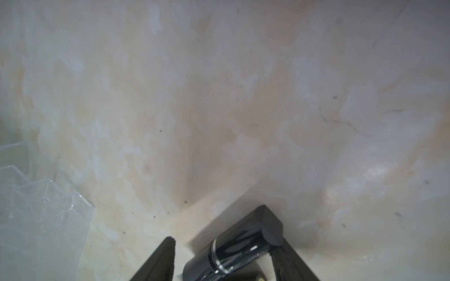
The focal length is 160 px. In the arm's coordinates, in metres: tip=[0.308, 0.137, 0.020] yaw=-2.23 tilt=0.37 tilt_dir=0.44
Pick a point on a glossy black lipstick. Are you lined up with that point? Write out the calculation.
Glossy black lipstick: pixel (245, 233)
Where the gripper would land: (223, 239)
Error right in the picture: about 0.014 m
Error up in the picture: about 0.013 m
Picture right, in the arm's axes = (cos(yaw), sin(yaw)) = (cos(-2.23), sin(-2.23)) = (-0.612, -0.790)
Picture up, in the arm's axes = (-sin(yaw), cos(yaw)) = (0.790, -0.612)
Move = error right * picture right + error up * picture up = 0.014 * (-0.612, -0.790) + 0.013 * (0.790, -0.612) = (0.002, -0.019) m
New position = tip + move = (0.308, 0.137) + (0.002, -0.019) = (0.310, 0.118) m
Distance to move = sqrt(0.002^2 + (-0.019)^2) = 0.019 m
Lined up (within 0.02 m)? 0.019 < 0.02, so yes
